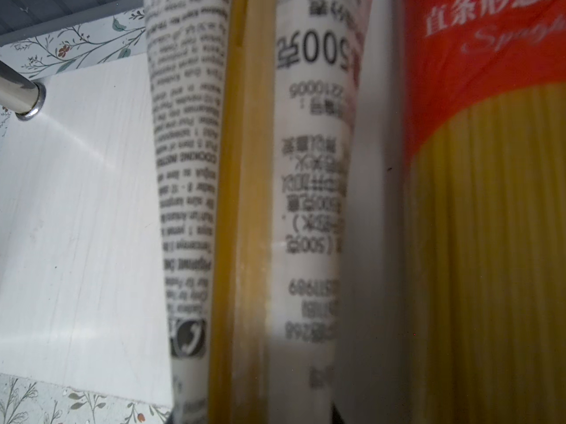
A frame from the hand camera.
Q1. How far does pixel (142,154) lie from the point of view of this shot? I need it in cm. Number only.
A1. 17.6

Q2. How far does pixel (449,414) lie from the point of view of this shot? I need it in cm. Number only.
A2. 9.2

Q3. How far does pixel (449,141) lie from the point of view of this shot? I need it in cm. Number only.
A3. 11.1

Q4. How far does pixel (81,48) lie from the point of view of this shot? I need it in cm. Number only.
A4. 31.6

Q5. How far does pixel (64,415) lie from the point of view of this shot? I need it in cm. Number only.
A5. 21.3

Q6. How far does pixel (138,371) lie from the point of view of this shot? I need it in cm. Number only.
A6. 14.3

